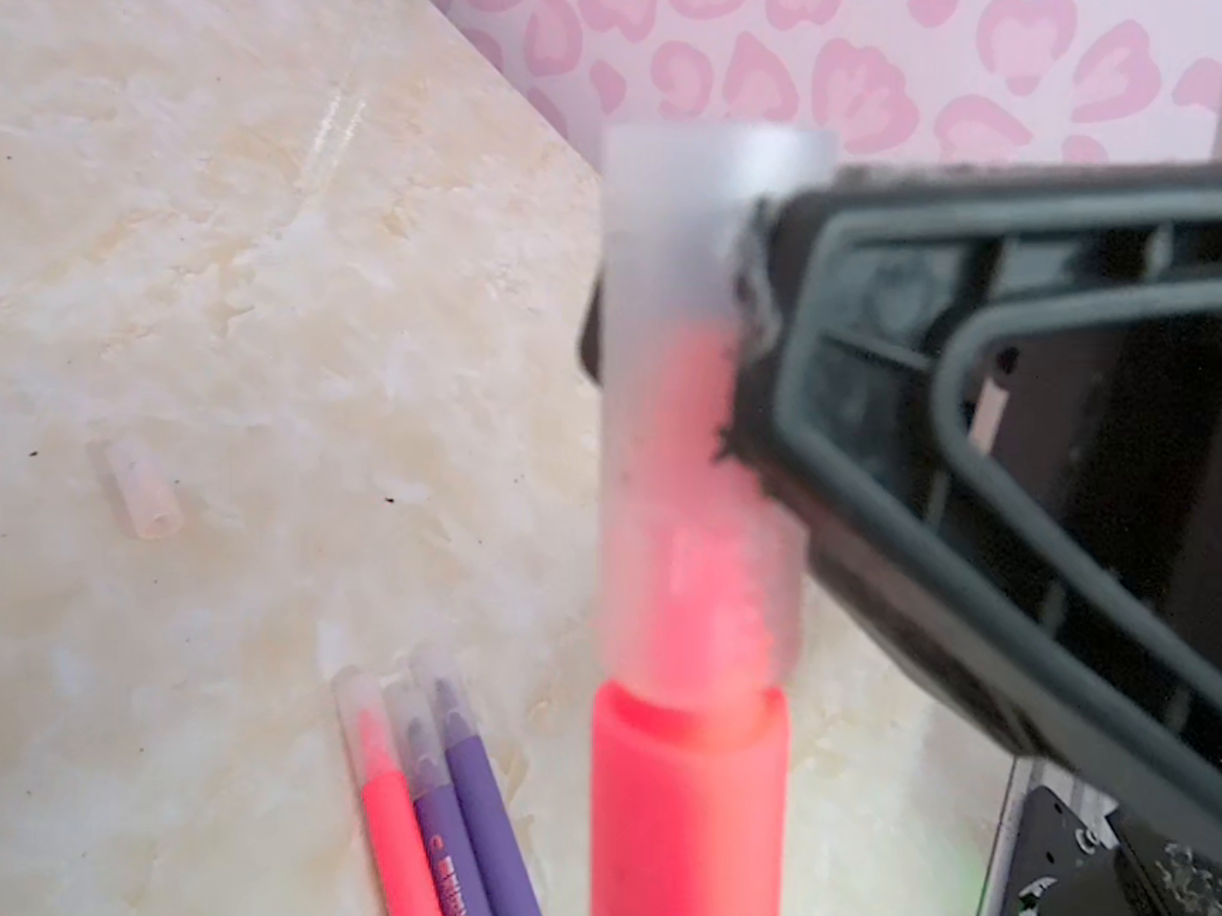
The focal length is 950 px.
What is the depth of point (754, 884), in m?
0.069
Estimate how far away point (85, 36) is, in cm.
49.7
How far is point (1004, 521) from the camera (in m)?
0.069
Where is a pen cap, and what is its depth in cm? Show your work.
Location: (361, 710)
Opposite edges: (351, 666), (377, 775)
Apparent size = √((377 - 351)² + (775 - 666)²) = 112 px
Real size ≈ 4.0 cm
Depth = focal length × real size / apparent size = 950 × 4.0 / 112 = 33.9 cm
